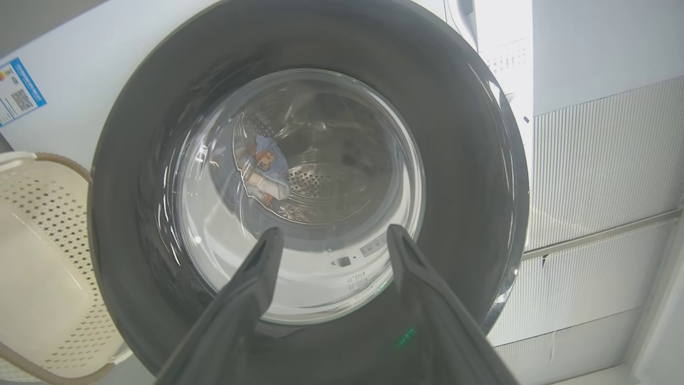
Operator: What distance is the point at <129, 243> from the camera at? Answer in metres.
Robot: I'd say 0.276 m.
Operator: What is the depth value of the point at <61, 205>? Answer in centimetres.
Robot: Its depth is about 38.2 cm.
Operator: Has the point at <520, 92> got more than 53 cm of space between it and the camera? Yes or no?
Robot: no
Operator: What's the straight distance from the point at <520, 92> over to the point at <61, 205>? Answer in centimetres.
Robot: Straight line: 71.1 cm.
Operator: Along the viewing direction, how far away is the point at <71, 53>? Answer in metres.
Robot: It's 0.316 m away.
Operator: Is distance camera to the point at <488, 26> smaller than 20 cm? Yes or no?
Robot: no
